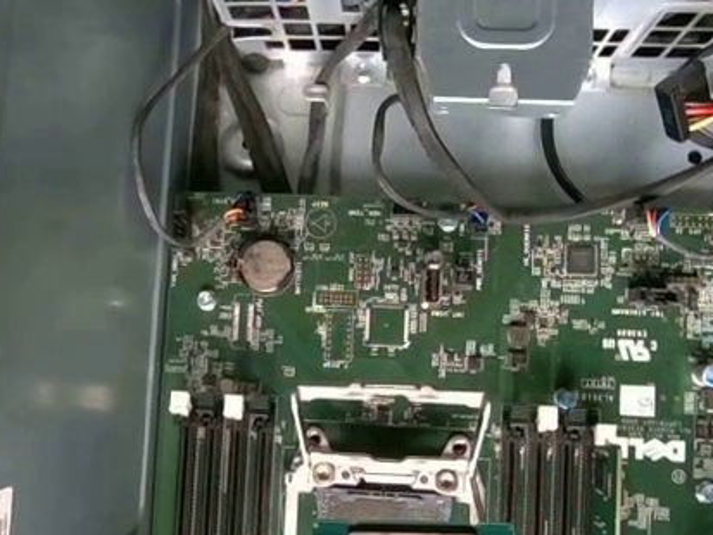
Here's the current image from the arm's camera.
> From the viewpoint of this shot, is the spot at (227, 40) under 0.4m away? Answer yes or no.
Yes
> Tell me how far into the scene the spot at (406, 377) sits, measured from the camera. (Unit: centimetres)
26.5cm
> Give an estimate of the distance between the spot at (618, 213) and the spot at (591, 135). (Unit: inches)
1.6in
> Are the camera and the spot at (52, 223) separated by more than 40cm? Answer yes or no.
No
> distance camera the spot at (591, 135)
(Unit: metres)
0.289m
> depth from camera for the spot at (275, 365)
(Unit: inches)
10.6in
